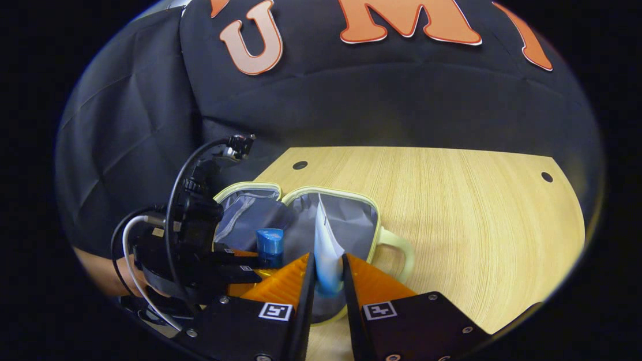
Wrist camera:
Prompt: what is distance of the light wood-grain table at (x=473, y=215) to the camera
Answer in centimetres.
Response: Approximately 29.6 cm.

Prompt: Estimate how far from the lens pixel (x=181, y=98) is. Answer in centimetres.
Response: Approximately 60.1 cm.

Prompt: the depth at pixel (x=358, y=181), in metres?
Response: Approximately 0.500 m.

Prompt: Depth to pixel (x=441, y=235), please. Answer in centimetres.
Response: Approximately 29.2 cm.

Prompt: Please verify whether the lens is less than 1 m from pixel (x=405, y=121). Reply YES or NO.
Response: YES.

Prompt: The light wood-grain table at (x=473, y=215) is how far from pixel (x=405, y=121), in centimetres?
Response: Approximately 36.2 cm.

